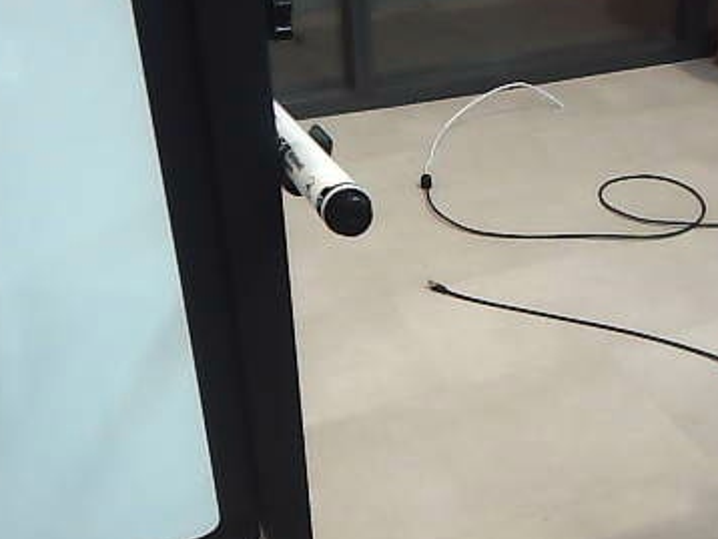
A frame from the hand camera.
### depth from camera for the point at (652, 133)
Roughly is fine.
238 cm

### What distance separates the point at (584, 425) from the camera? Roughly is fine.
141 cm

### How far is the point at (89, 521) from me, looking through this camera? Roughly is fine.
37 cm

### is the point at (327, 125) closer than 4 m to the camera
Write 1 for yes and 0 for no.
1

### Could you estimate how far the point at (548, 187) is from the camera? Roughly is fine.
213 cm

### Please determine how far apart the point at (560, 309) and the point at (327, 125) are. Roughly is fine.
104 cm

